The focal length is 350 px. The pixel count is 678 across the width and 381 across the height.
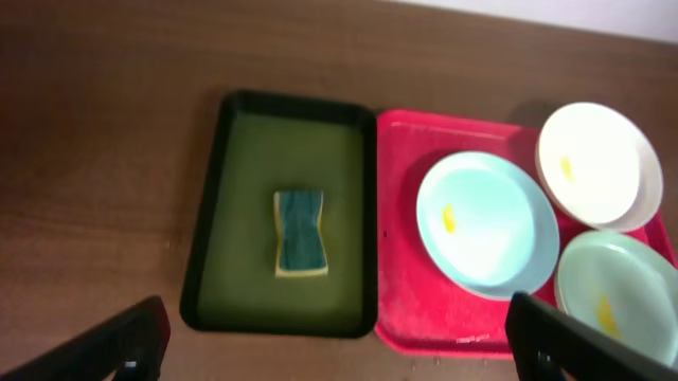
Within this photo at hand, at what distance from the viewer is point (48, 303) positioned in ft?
1.08

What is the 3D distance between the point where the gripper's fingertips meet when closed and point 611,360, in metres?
0.06

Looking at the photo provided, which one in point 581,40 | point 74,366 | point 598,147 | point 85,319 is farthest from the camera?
point 581,40

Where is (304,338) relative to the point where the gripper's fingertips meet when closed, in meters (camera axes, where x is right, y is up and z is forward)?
(-0.036, -0.119, 0.261)

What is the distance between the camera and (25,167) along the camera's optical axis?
37.4cm

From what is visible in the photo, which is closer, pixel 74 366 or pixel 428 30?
pixel 74 366

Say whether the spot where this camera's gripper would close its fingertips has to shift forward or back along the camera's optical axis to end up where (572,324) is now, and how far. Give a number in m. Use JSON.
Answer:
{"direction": "back", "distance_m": 0.022}

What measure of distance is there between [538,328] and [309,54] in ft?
1.61

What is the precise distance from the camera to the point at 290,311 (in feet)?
1.19

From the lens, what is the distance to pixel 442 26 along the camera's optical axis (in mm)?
572

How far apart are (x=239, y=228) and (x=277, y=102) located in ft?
0.53

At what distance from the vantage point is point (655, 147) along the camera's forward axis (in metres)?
0.55

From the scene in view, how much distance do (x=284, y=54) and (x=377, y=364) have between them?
0.42m

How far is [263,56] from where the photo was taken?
1.596ft

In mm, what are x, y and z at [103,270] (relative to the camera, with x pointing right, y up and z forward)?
(-242, -81, 348)

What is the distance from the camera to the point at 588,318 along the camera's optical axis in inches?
16.36

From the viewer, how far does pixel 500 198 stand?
0.46 meters

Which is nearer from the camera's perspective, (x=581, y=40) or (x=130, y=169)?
(x=130, y=169)

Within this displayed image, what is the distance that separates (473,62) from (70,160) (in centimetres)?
57.2

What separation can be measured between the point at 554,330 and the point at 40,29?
0.62 metres

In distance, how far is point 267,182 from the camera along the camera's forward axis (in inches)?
16.18

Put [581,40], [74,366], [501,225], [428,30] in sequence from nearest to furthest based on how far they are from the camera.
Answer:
[74,366] → [501,225] → [428,30] → [581,40]

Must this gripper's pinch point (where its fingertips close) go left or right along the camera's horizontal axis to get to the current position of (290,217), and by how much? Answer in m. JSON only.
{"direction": "left", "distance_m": 0.053}

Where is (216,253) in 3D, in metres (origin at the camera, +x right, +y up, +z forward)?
(-0.134, -0.067, 0.370)

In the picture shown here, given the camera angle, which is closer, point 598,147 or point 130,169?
point 130,169

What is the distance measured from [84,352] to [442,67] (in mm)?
563

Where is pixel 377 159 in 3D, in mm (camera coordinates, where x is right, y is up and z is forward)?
(44, 38, 409)
